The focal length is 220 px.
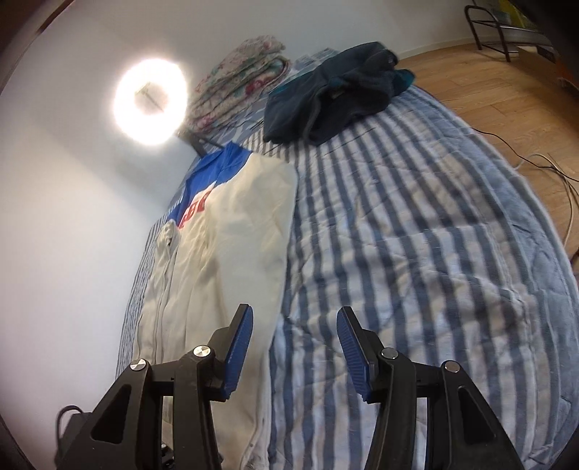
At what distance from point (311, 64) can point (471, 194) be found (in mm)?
1229

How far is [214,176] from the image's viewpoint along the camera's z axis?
21.21 inches

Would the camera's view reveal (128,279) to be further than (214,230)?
Yes

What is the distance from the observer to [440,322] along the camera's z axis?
119 millimetres

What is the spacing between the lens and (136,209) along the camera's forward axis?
2.563ft

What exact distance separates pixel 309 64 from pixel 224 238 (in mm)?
1231

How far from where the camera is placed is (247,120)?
2.667 feet

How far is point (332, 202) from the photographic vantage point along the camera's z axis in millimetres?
244

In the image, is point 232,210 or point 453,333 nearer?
point 453,333

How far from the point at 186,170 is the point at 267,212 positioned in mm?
1071

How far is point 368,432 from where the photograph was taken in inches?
4.20

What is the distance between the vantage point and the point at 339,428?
0.390 feet

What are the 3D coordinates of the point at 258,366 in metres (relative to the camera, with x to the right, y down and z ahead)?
(-0.031, 0.110, 0.188)

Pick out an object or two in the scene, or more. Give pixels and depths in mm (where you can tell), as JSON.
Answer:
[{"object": "dark blue garment", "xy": [333, 87], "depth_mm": 292}, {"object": "ring light", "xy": [150, 103]}, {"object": "blue-and-white striped bedspread", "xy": [416, 235], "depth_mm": 159}]

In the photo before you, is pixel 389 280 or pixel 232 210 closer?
pixel 389 280

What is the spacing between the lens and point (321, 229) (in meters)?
0.232

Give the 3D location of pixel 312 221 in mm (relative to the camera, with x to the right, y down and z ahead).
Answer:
(23, -33, 249)

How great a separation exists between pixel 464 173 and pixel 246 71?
1152 millimetres
